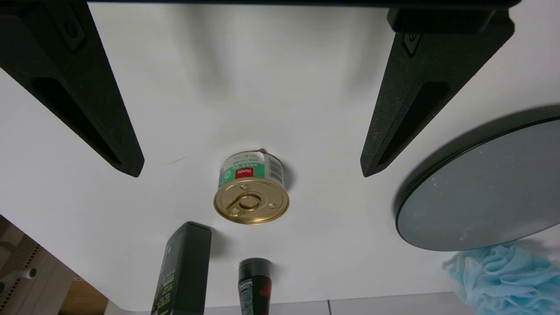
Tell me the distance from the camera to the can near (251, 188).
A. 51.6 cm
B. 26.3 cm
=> B. 26.3 cm
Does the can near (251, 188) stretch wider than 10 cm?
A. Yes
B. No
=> B. No
